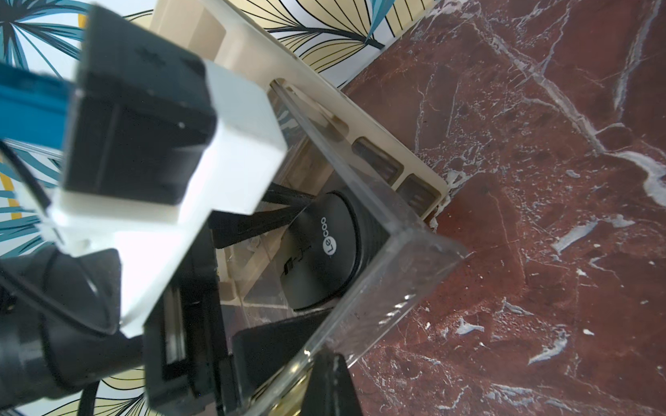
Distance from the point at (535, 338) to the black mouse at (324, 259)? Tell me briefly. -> Close to 0.195m.
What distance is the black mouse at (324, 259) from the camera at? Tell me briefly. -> Somewhere near 0.152m.
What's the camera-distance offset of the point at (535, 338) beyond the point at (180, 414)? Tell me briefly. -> The point at (535, 338) is farther by 0.116m.
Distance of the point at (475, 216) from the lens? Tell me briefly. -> About 0.279m.
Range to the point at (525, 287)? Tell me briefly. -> Its depth is about 0.235m.
